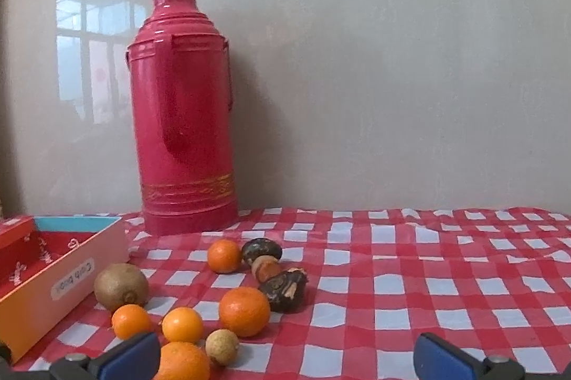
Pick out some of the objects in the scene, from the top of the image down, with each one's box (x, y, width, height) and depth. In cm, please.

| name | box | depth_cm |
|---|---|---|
| dried black mushroom | [241, 238, 42, 28] | 42.7 |
| orange fruit | [207, 239, 34, 35] | 43.1 |
| brown nut | [251, 255, 33, 28] | 40.1 |
| brown kiwi | [94, 263, 55, 49] | 34.6 |
| brown nut | [259, 267, 49, 45] | 34.8 |
| orange fruit | [218, 287, 52, 50] | 30.8 |
| orange fruit | [112, 304, 42, 36] | 30.6 |
| orange fruit | [162, 307, 42, 37] | 30.0 |

